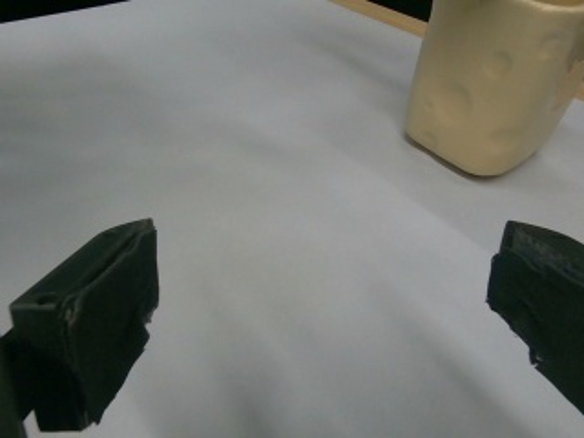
Depth-wise, which is further back, the surface at (x=247, y=402) or the surface at (x=73, y=375)? Checking the surface at (x=247, y=402) against the surface at (x=73, y=375), the farther from the camera turns out to be the surface at (x=247, y=402).
Find the real distance, not the image one, between the cup at (x=500, y=83) and the surface at (x=247, y=402). The real-world distance between the cup at (x=500, y=83) and the surface at (x=247, y=402) is approximately 21.1 cm.
Please determine how far apart the surface at (x=196, y=265) and the surface at (x=230, y=188) are. The real-world distance between the surface at (x=196, y=265) and the surface at (x=230, y=188) is approximately 6.4 cm.
Work out how far the cup at (x=500, y=83) is from the camera's viewpoint. Along the camera's viewing axis, the cup at (x=500, y=83) is 22.1 cm out.
What's the range from the camera to the surface at (x=196, y=265)? Measured from the camera, the surface at (x=196, y=265) is 21.4 cm away.
What's the as-the-crow-flies distance from the surface at (x=115, y=249) to the surface at (x=73, y=375)? The vector from the surface at (x=115, y=249) to the surface at (x=73, y=375) has a length of 2.3 cm.
How far into the scene is the surface at (x=230, y=188), counting from the camera? From the viewpoint of this photo, the surface at (x=230, y=188) is 25.8 cm away.
